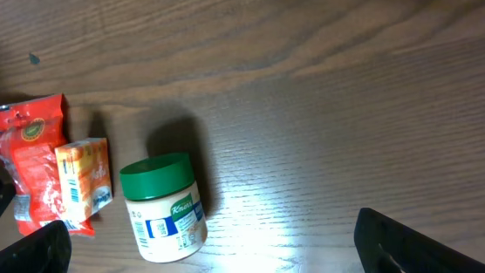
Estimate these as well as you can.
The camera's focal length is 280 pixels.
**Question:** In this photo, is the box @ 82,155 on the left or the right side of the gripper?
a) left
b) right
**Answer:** a) left

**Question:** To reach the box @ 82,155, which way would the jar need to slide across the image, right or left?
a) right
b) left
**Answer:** b) left

